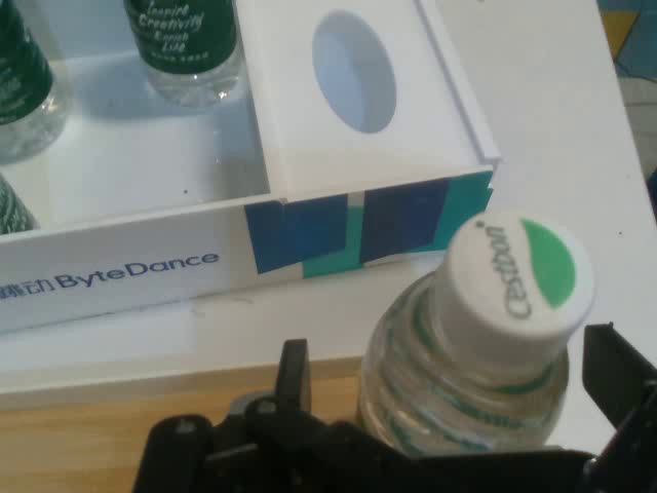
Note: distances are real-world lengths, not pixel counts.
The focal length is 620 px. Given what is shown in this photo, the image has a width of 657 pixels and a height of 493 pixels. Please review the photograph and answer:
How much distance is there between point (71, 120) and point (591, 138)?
329mm

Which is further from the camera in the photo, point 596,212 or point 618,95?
point 618,95

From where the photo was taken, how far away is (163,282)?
0.32m

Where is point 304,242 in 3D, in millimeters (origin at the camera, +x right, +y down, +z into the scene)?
(-13, -1, 309)

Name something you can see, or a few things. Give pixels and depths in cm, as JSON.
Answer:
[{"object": "bottle", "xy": [482, 370], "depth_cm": 13.9}]

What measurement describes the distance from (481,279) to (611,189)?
0.29m

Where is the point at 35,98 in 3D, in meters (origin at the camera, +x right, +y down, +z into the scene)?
(-0.165, -0.083, 0.352)

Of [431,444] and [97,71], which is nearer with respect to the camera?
[431,444]

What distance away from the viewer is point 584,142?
39.7cm

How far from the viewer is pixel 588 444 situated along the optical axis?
11.76 inches

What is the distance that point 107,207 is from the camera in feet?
1.19

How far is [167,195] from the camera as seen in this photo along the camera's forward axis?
0.37 metres

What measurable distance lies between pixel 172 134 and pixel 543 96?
0.24 meters

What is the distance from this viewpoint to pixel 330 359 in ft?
0.96

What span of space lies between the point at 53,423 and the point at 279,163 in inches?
6.33

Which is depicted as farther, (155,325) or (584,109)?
(584,109)

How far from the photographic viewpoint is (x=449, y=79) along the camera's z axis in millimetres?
317

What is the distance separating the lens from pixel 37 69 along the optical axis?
0.35 metres
